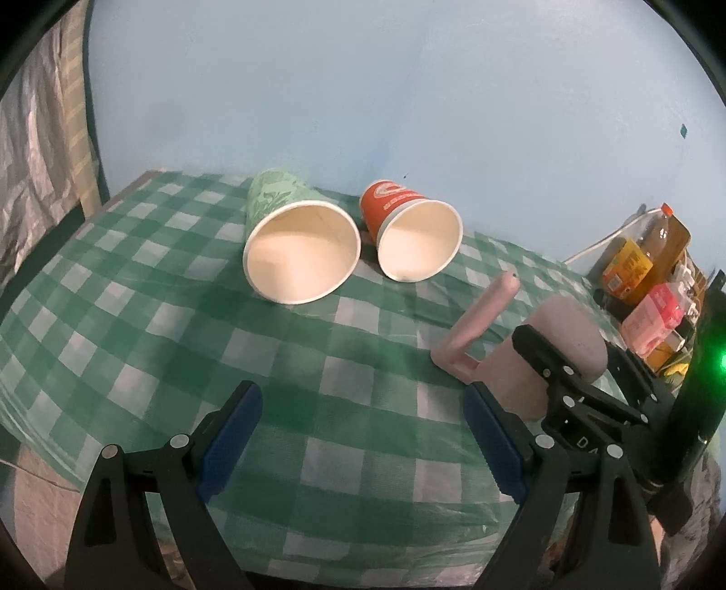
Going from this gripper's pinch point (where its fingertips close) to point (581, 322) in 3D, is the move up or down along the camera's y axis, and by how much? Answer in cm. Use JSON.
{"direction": "up", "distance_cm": 2.4}

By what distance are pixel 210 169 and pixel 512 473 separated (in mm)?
467

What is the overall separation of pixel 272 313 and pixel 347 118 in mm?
272

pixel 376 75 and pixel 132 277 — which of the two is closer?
pixel 132 277

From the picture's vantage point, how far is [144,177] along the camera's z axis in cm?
29.4

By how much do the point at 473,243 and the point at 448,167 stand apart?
11.9 cm

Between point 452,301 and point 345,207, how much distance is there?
18.6 cm

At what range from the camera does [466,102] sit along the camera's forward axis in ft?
0.903

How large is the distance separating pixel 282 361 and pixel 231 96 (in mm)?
352

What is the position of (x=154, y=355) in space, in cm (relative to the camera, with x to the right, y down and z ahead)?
(-14.4, 3.4, 15.2)

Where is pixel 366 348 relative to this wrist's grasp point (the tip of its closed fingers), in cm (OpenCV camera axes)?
(0.4, -0.3, 7.9)

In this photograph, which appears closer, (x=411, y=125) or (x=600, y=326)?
(x=411, y=125)

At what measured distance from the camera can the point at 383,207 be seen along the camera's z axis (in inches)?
10.05

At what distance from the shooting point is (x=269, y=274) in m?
0.214

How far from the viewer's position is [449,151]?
33.1cm

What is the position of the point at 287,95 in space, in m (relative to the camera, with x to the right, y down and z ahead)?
(-0.095, -0.272, 0.274)

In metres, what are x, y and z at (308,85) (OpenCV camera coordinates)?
(-0.066, -0.279, 0.266)

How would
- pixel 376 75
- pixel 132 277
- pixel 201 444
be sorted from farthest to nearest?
pixel 376 75 > pixel 132 277 > pixel 201 444

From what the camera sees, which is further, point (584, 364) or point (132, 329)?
point (132, 329)

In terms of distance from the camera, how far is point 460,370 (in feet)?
0.670

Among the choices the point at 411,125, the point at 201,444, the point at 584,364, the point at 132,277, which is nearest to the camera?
the point at 201,444

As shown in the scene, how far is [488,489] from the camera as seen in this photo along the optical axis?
0.149 meters

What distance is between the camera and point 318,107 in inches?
11.44

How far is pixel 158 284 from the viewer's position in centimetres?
19.0

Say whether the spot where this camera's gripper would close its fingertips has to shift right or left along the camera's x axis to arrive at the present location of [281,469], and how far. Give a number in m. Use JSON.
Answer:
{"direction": "left", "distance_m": 0.045}

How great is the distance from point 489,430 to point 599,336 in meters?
0.128

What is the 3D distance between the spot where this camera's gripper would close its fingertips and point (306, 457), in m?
0.064
